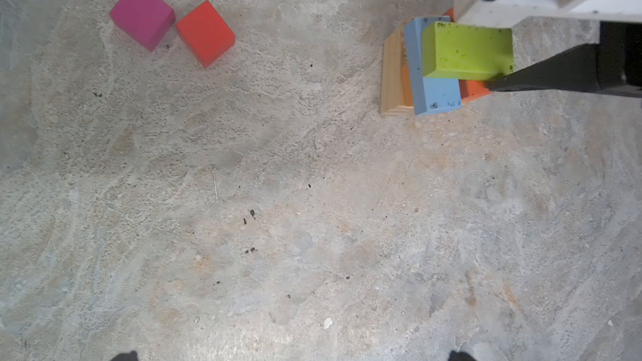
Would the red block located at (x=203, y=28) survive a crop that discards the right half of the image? yes
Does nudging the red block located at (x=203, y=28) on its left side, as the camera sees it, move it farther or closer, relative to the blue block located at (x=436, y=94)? closer
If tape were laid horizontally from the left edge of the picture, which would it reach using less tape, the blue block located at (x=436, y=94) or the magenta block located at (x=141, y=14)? the magenta block
